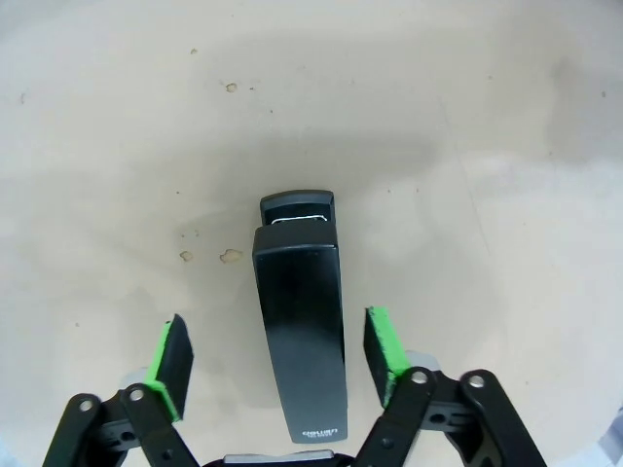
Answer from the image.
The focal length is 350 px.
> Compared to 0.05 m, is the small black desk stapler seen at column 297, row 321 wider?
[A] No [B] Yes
[A] No
